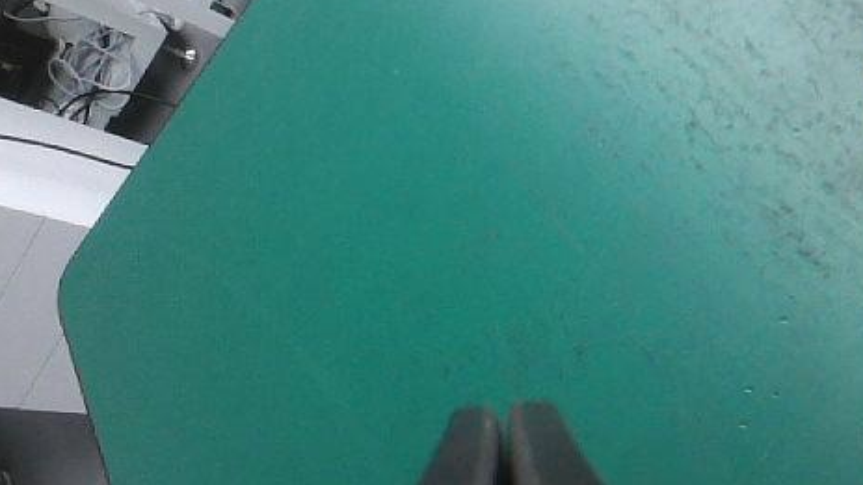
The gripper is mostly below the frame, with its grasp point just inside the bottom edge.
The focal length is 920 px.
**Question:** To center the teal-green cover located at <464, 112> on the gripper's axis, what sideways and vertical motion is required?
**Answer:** 1cm left; 4cm down

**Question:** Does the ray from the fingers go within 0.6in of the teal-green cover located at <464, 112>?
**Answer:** No

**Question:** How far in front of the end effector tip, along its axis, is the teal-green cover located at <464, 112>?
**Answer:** About 37cm

